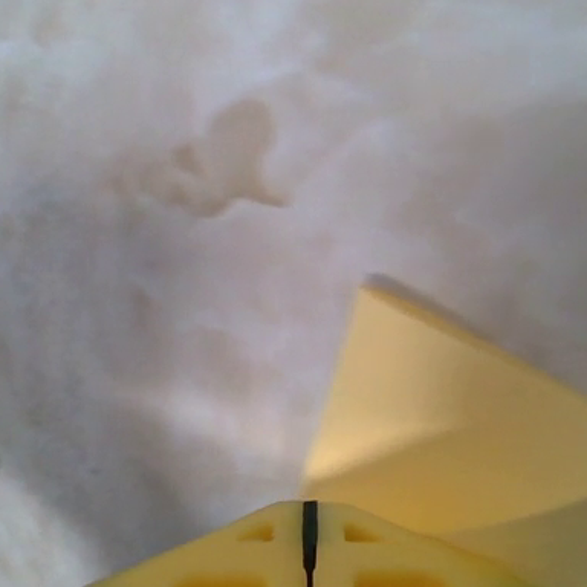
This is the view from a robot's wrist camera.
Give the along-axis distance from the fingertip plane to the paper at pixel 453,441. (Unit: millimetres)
20 millimetres.
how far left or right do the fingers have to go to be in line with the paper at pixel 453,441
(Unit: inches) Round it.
1 inch to the right.
